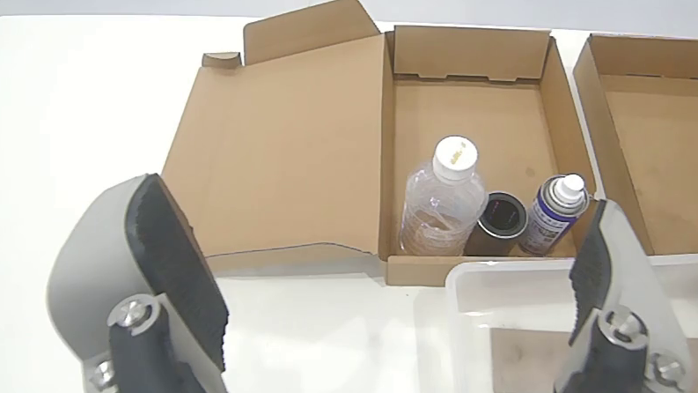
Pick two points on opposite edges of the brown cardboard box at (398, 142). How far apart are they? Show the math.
Physical span ≈ 49.4 cm
Endpoints: (178, 127), (587, 156)
Apparent span = sqrt((587 - 178)^2 + (156 - 127)^2) = 410 px
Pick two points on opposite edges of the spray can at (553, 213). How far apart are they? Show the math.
Physical span ≈ 4.1 cm
Endpoints: (534, 198), (570, 227)
Apparent span = sqrt((570 - 534)^2 + (227 - 198)^2) = 46 px
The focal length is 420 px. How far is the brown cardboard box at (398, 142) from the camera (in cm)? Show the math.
Depth = focal length * physical span / apparent span = 420 * 49.4 / 410 = 50.6 cm
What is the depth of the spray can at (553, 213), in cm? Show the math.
Depth = focal length * physical span / apparent span = 420 * 4.1 / 46 = 37.4 cm
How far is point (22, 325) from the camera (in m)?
0.410
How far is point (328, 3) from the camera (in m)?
0.530
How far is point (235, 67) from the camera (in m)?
0.589
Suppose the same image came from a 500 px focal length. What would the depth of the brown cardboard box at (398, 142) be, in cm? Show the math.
Depth = focal length * physical span / apparent span = 500 * 49.4 / 410 = 60.2 cm
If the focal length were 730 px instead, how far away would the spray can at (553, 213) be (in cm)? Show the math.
Depth = focal length * physical span / apparent span = 730 * 4.1 / 46 = 65.1 cm
